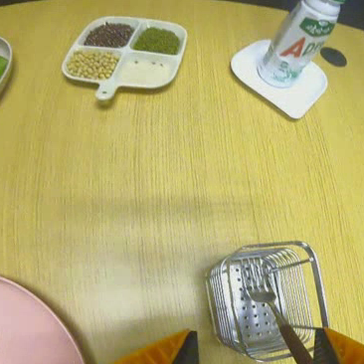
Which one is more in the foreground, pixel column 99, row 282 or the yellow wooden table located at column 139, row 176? pixel column 99, row 282
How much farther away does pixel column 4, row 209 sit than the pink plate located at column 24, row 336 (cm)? 6.7
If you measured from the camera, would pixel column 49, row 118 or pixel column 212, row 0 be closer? pixel column 49, row 118
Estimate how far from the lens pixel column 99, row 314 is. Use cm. 28.2
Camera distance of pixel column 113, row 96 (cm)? 41.0
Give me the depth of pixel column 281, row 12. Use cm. 57.0
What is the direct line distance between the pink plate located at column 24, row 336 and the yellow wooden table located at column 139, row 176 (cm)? 22.8
